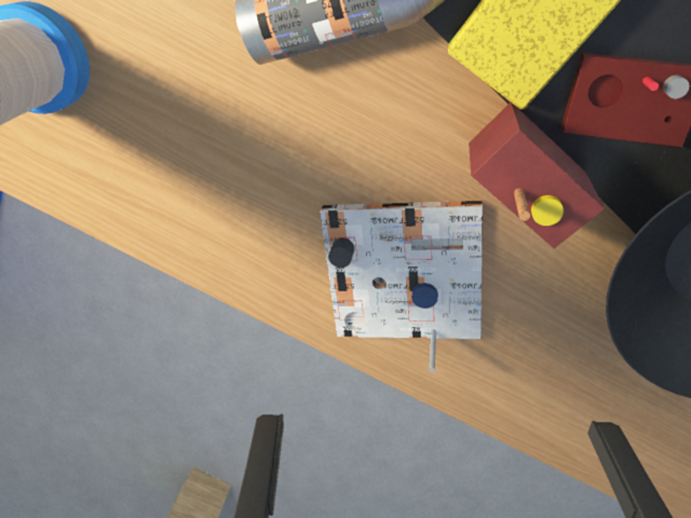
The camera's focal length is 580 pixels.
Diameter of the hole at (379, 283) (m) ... 0.014
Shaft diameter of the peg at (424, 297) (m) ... 0.025
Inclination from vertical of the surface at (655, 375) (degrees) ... 36
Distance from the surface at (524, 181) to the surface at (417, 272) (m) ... 0.154
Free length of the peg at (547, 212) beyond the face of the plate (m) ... 0.006
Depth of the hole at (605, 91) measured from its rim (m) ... 0.007
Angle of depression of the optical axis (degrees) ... 59
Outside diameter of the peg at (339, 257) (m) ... 0.022
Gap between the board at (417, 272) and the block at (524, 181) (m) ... 0.029
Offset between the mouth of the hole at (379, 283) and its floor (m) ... 0.011
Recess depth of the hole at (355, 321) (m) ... 0.006
